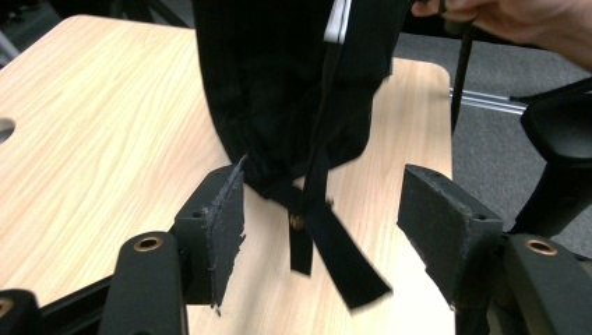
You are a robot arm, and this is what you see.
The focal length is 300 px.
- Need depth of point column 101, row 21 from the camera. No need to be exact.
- Around 48 centimetres
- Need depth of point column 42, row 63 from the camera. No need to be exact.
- Around 42 centimetres
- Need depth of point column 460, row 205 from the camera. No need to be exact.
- Around 7 centimetres
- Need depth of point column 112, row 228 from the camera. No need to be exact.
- Around 28 centimetres
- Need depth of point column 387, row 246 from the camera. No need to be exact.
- Around 27 centimetres
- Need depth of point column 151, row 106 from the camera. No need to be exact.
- Around 37 centimetres
